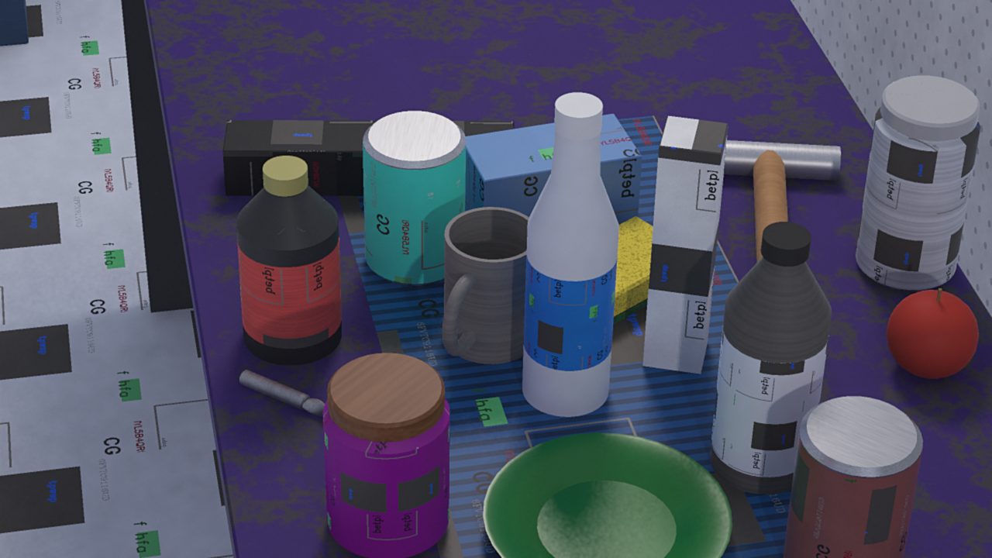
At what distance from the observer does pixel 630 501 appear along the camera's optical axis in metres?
1.431

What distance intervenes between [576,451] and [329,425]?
19.1cm

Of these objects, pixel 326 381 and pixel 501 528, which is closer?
pixel 501 528

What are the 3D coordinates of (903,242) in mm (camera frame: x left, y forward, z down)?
(-294, 1596, -27)

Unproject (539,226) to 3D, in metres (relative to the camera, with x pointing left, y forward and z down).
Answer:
(-0.028, 1.430, -0.034)

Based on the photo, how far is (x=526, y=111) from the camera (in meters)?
1.818

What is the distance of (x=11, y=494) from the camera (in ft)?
8.099

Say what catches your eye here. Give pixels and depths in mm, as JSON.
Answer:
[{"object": "jar", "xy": [387, 456], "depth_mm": 1330}, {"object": "can", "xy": [411, 194], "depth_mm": 1568}]

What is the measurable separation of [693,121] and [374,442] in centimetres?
31.8

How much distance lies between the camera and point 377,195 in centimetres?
158.2

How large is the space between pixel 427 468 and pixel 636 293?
0.299 metres

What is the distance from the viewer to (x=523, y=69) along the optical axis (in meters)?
1.873

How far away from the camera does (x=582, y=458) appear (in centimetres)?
145.3

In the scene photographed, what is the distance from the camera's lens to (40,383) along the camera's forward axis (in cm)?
262.8

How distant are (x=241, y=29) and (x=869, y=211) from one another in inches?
23.87

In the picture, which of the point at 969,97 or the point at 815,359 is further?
the point at 969,97

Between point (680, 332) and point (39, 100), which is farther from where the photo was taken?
point (39, 100)

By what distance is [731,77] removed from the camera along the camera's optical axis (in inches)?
73.56
